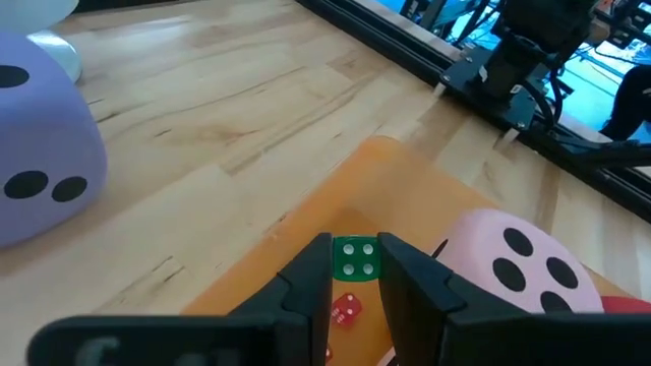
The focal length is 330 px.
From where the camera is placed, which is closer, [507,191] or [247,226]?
[247,226]

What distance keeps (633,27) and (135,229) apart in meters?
2.127

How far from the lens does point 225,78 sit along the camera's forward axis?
1.068ft

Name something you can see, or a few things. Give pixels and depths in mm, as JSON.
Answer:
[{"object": "tiny green die", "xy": [356, 258], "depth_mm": 100}, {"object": "orange mat", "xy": [306, 229], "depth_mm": 237}]

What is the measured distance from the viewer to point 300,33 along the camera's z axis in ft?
1.446

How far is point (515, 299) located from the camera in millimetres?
147

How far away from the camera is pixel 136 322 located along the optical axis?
0.114 feet

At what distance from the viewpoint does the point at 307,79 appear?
370 millimetres

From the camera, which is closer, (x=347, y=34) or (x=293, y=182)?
(x=293, y=182)

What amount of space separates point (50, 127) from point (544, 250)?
25.2 cm

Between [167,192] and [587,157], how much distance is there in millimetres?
462

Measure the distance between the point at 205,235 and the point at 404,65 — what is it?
0.371m

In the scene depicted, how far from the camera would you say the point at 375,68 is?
436 millimetres

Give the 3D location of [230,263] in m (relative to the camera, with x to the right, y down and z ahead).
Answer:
(-0.060, 0.048, 0.204)

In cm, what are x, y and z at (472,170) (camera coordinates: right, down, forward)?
(15.4, -1.7, 34.9)

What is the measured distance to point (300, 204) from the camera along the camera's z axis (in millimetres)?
251

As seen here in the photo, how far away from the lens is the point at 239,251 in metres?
0.211

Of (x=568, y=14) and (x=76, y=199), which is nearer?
(x=76, y=199)
